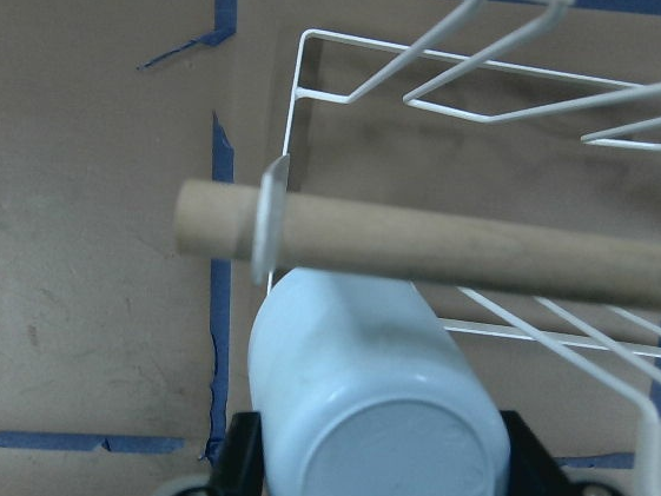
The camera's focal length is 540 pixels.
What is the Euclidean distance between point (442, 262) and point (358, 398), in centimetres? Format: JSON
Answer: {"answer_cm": 4.0}
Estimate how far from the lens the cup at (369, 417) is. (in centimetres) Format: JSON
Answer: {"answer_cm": 11.8}
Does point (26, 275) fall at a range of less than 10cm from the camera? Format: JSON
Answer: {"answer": false}
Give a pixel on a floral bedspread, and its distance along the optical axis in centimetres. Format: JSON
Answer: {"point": null, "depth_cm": null}
